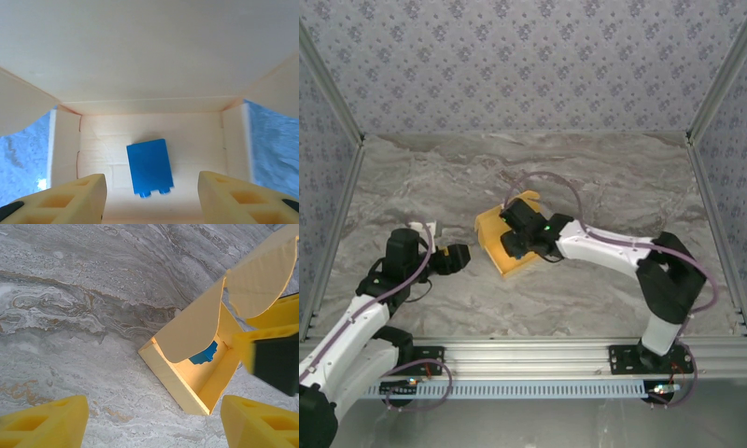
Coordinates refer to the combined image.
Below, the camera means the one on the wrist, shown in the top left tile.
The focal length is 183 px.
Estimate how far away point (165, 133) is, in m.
0.180
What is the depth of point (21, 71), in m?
0.089
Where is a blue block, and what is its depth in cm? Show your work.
Position in the image: (149, 167)
Opposite edges: (145, 141), (154, 191)
Span in pixels = √((154 − 145)² + (191 − 141)²) = 51 px
Actual span ≈ 3.9 cm
Distance from the camera = focal length × actual span ÷ span in pixels = 183 × 3.9 ÷ 51 = 14.0 cm
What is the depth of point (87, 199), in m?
0.071
